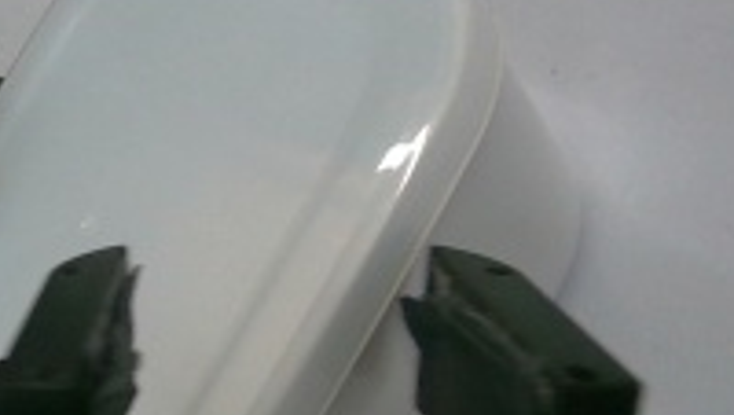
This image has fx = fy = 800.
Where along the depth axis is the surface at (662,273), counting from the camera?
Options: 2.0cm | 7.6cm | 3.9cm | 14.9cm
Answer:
14.9cm
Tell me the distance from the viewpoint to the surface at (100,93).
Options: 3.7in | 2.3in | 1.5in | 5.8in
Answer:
5.8in
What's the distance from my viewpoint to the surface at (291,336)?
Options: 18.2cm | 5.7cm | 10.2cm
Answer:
10.2cm
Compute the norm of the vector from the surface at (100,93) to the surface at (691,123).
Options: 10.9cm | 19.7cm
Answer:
10.9cm
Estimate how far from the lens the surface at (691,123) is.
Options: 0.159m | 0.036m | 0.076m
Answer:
0.159m
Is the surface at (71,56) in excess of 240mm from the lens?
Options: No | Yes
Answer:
No
